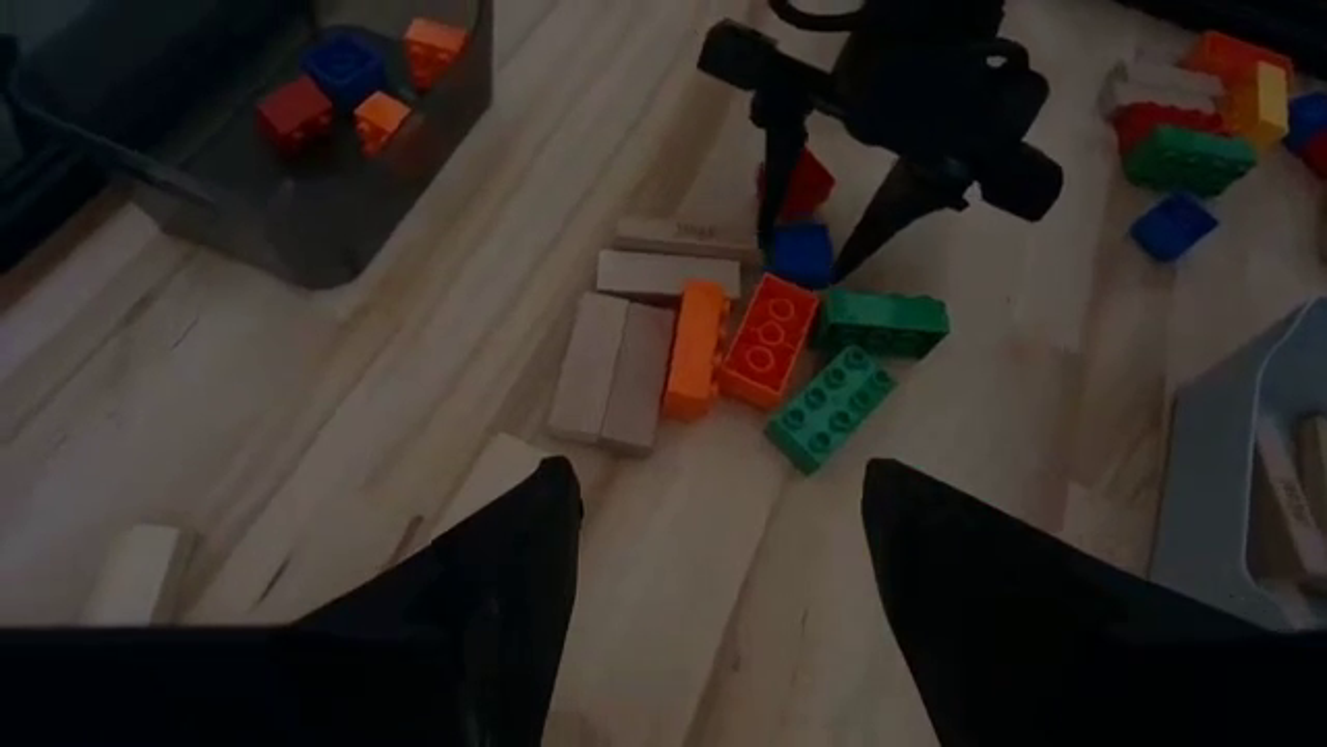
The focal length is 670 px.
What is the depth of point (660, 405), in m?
0.323
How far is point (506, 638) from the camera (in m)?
0.070
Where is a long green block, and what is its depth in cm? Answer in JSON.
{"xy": [1195, 162], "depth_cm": 42.8}
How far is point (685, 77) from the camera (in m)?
0.441
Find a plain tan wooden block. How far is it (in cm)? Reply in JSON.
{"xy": [647, 339], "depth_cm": 33.6}
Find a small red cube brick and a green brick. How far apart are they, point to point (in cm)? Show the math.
Small red cube brick: at (293, 106), depth ≈ 34.7 cm
Green brick: at (813, 424), depth ≈ 32.2 cm
Gap across the image ≈ 31.1 cm
Depth gap = 34.7 - 32.2 = 2.5 cm
Distance = √(gap across the image² + depth gap²) = √(31.1² + 2.5²) = 31.2 cm
